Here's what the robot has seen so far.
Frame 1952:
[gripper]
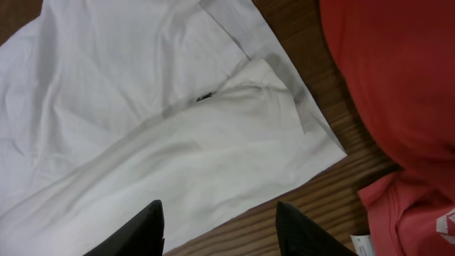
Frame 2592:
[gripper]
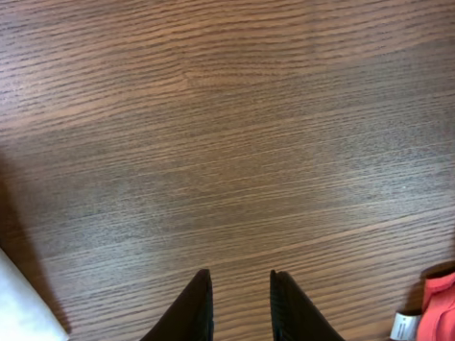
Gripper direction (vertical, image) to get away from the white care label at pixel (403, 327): up.
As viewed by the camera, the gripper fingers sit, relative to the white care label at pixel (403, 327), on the left.
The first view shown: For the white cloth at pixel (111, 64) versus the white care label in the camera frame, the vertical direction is up.
